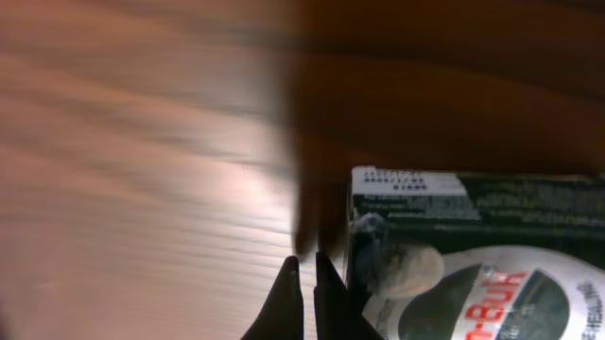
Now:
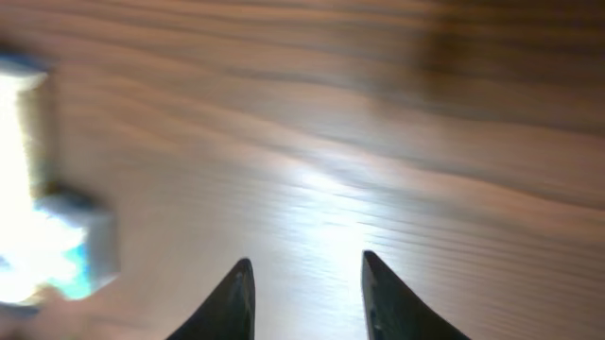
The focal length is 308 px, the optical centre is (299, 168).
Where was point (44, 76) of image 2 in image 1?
out of view
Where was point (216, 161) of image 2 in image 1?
[169, 209]
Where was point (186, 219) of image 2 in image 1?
[124, 296]
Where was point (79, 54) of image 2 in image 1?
out of view
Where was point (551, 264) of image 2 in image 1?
out of view
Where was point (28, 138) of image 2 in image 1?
out of view
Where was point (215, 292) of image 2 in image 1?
on the gripper
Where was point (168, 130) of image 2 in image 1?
[61, 159]
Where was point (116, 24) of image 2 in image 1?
out of view
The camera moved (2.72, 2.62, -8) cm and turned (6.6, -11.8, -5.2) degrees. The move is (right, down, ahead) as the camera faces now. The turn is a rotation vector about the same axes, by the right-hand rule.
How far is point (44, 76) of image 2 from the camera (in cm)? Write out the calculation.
In image 1: out of view, so can't triangulate
Depth: about 20.7 cm
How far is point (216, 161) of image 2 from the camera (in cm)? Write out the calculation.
In image 1: (169, 209)
Lens distortion: small
With the camera's turn undone = (169, 209) rotated by (-6.6, 11.8, 5.2) degrees = (232, 233)
Shift in y = 233 - 161 = 72 px
Pixels from centre = 233 - 168 = 65 px
Depth = (focal length * move down - pixels from centre * move ahead) / shift = (308 * 2.62 - 65 * (-8)) / 72 = (806.96 - (-520)) / 72 = 1326.96 / 72 = 18.4 cm
